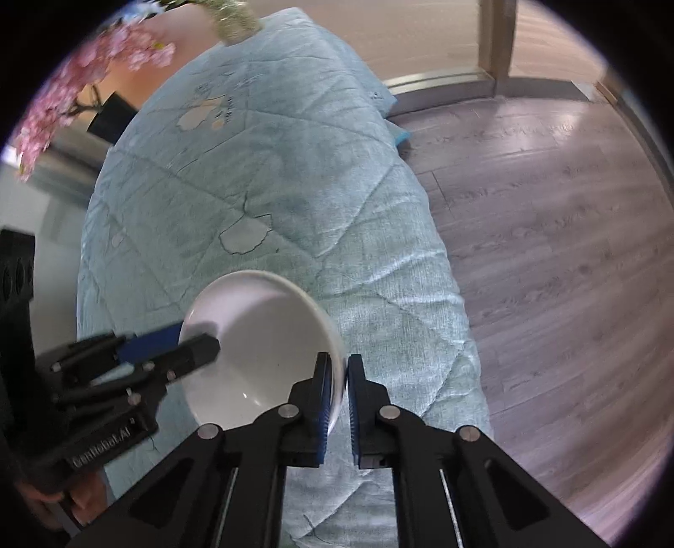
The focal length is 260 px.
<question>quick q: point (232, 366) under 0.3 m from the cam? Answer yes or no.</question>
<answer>yes</answer>
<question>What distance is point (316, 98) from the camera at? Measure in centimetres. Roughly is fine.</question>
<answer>20 cm from the camera.</answer>
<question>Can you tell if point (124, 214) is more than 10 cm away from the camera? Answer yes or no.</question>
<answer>yes</answer>
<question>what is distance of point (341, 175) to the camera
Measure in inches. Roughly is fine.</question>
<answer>Depth: 7 in.</answer>
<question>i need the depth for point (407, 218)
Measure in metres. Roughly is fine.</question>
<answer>I'd say 0.16 m.</answer>
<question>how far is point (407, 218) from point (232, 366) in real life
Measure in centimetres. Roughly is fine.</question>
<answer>About 14 cm, straight-line.</answer>
